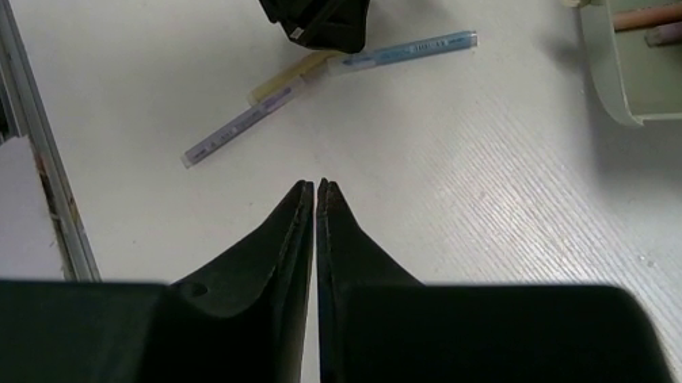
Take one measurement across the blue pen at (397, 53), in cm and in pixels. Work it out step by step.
True size ≈ 11.9 cm
Edge pixels: (328, 67), (476, 38)
Size in pixels = sqrt((476 - 328)^2 + (67 - 38)^2) = 151 px
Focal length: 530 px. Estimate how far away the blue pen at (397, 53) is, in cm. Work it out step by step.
Depth = focal length * true size / size in pixels = 530 * 11.9 / 151 = 41.8 cm
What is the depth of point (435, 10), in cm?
43.3
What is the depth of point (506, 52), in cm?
40.2
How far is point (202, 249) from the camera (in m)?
0.41
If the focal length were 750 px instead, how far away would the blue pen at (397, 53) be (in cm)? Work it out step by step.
Depth = focal length * true size / size in pixels = 750 * 11.9 / 151 = 59.1 cm
